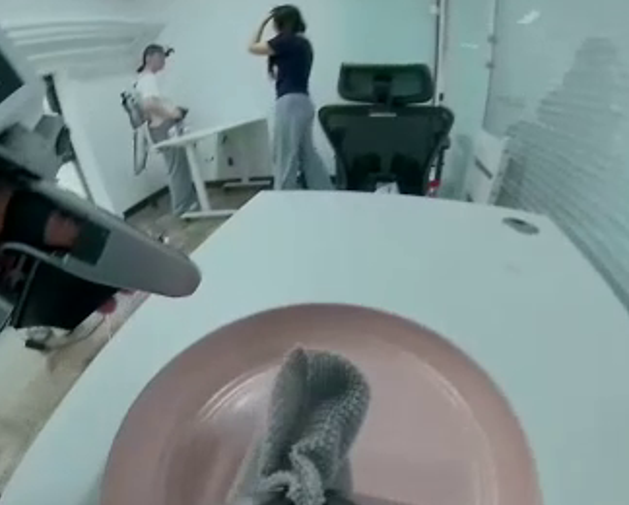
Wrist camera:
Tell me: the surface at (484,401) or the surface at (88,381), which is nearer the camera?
the surface at (484,401)

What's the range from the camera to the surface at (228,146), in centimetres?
326.2 cm

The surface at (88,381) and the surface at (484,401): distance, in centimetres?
30.4 cm

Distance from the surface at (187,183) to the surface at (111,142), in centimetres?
112.4 cm

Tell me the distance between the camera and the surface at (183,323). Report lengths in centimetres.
25.6 cm

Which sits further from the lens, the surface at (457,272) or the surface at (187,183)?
the surface at (187,183)

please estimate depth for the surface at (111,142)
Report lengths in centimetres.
290.5 cm

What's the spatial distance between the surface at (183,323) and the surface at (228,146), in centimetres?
335.5 cm

